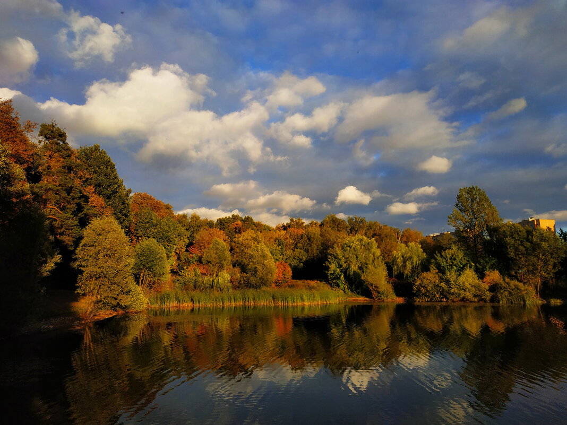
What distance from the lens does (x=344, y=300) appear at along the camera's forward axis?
187 feet

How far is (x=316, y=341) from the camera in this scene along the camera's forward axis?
24.2 metres

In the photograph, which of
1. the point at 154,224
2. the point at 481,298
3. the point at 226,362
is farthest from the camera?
the point at 154,224

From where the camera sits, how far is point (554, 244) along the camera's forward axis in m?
48.2

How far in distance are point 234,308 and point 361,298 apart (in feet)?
76.1

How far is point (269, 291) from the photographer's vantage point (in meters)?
51.5

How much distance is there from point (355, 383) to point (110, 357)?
1458cm

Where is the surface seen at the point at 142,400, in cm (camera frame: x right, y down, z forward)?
(-561, 747, 1324)

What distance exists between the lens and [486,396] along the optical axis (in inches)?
528

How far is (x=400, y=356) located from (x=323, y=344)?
5639mm

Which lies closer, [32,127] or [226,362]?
[226,362]

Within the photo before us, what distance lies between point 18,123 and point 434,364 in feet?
153

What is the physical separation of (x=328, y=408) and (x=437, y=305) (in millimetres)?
41561

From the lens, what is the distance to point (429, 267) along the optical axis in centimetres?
5866

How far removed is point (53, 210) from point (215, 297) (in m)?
24.2

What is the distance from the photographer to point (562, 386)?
14188 mm

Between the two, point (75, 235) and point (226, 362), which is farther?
point (75, 235)

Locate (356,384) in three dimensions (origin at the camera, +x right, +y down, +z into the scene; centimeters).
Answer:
(325, 769, 1488)

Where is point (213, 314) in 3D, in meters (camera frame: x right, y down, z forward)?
(-8.25, 12.11, 39.47)

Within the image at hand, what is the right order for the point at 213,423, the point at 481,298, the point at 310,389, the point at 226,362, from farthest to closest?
1. the point at 481,298
2. the point at 226,362
3. the point at 310,389
4. the point at 213,423

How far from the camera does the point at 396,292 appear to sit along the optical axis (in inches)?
2320

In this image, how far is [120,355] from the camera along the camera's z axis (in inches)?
814

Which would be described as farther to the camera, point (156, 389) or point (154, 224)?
point (154, 224)
